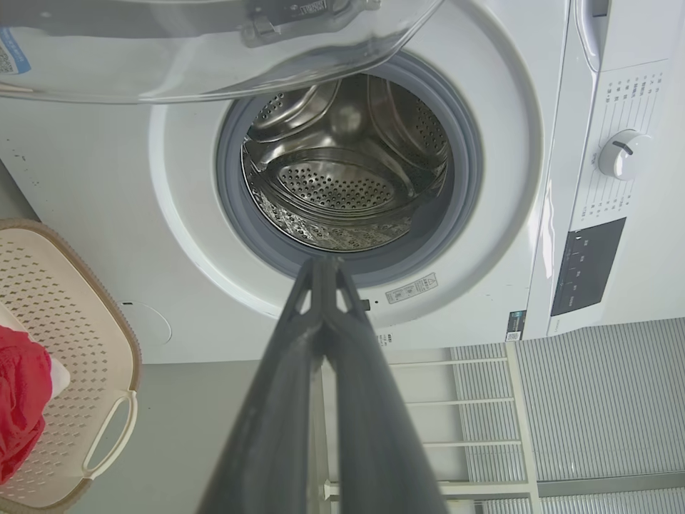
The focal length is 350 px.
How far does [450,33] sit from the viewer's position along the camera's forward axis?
365mm

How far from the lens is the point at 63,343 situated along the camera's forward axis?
1.598ft

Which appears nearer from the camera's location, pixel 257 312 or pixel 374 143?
pixel 374 143

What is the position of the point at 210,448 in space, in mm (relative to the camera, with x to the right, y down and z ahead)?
(-345, 500, 905)

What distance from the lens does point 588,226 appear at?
1.570ft

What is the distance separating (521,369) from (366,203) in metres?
1.677

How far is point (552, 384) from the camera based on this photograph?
1.744 metres

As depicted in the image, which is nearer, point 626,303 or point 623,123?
point 623,123

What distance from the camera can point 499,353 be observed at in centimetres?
178.1

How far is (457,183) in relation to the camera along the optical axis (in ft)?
1.490

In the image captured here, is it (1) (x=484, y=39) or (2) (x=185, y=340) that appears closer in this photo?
(1) (x=484, y=39)

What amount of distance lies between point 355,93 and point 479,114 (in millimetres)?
147

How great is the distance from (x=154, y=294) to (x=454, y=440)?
1.609m

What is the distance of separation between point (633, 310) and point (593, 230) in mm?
223

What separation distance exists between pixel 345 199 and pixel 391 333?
231 millimetres

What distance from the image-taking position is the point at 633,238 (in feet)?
1.666

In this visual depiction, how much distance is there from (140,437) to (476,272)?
71.9 cm

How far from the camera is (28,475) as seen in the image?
40.1cm

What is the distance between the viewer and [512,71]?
37.2 cm

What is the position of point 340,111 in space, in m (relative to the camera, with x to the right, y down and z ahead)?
(-0.002, -0.185, 0.441)

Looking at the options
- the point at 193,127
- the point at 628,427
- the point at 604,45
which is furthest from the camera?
the point at 628,427

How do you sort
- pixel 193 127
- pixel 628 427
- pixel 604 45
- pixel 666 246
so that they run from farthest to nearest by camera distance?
pixel 628 427 > pixel 666 246 > pixel 193 127 > pixel 604 45

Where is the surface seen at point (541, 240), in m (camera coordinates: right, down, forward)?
(0.269, -0.023, 0.478)
